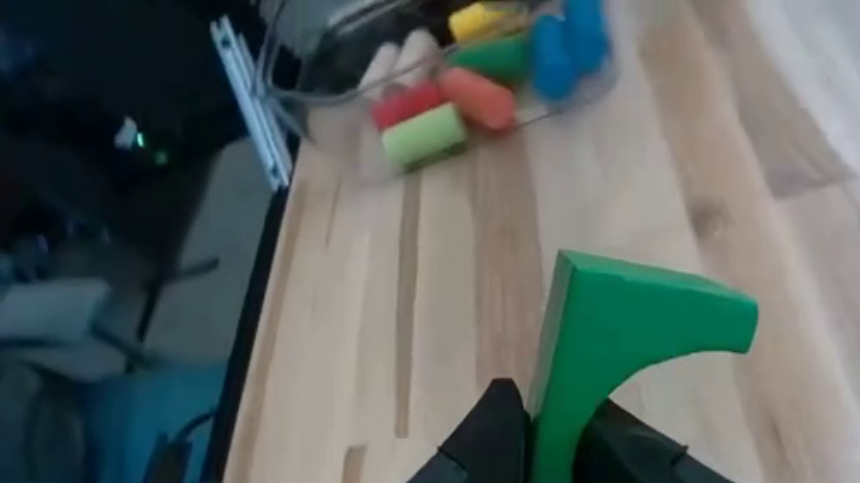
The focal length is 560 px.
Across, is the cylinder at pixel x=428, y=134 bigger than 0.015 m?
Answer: Yes
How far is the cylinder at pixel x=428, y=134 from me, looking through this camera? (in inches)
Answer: Its depth is about 16.3 in.
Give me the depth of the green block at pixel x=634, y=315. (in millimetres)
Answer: 84 mm or so.
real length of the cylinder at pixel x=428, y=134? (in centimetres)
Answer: Approximately 6.4 cm.
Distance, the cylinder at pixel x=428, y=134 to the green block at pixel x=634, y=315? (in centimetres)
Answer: I get 36.4 cm.
